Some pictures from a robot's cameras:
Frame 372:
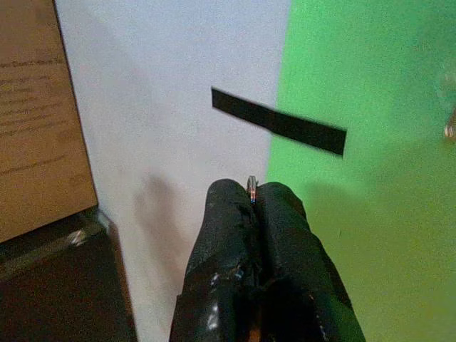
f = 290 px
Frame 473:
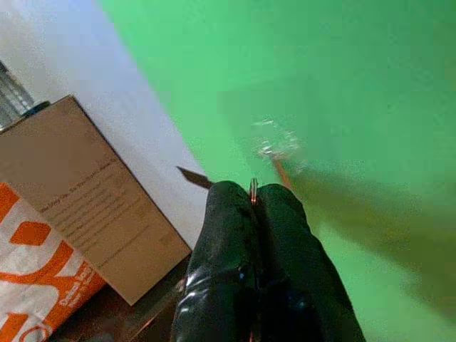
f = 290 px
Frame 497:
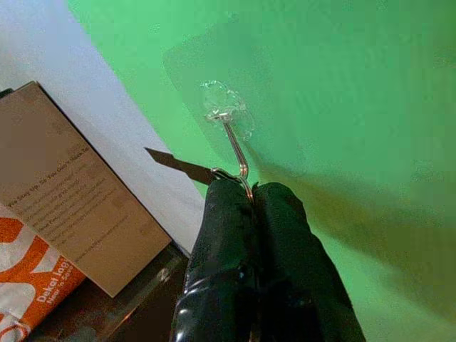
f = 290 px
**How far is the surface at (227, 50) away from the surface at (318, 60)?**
30 mm

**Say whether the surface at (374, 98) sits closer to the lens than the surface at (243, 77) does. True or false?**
true

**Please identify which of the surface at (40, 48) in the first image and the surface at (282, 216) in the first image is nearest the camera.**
the surface at (282, 216) in the first image

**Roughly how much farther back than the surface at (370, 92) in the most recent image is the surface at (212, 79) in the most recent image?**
38 mm

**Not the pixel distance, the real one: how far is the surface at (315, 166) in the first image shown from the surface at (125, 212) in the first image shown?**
378 mm

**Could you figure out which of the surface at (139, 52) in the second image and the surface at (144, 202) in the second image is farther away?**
the surface at (144, 202) in the second image

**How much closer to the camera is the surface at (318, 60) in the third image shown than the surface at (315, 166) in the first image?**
120 mm

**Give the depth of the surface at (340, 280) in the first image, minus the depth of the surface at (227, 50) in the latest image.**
-21 mm

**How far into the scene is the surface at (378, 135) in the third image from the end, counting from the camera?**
147 mm

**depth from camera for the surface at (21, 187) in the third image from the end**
444 mm

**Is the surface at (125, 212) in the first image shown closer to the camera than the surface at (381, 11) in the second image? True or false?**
false

